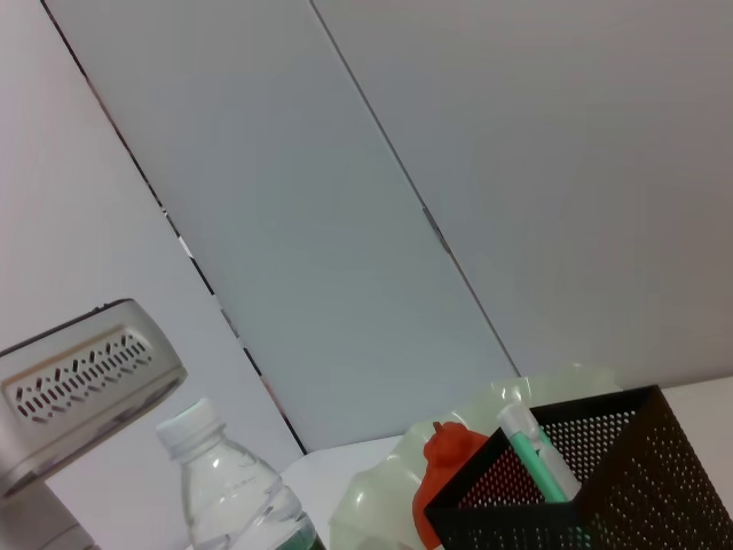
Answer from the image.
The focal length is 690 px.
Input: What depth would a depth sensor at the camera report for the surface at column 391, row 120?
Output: 62.6cm.
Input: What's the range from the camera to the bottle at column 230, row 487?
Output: 36.9cm.
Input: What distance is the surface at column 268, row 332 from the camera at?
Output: 89.9cm.
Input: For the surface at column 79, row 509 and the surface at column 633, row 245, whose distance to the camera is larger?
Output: The surface at column 79, row 509.
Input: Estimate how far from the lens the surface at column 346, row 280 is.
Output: 75.7cm.
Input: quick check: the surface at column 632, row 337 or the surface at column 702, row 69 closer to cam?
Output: The surface at column 702, row 69.
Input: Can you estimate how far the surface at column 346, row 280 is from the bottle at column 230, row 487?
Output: 40.5cm.
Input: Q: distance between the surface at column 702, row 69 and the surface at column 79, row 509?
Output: 75.6cm.
